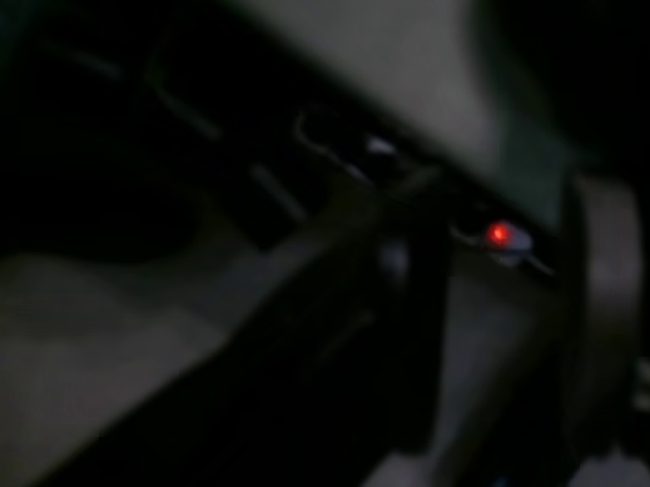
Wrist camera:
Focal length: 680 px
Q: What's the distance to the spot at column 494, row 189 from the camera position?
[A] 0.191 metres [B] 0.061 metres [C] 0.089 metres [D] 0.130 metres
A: [D]
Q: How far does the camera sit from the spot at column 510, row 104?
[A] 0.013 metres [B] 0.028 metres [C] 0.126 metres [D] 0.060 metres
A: [C]
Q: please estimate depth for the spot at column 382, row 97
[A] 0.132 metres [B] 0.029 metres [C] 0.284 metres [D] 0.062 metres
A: [A]
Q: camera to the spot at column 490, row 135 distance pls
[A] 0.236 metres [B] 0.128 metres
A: [B]
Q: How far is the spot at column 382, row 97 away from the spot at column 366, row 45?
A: 0.010 metres.
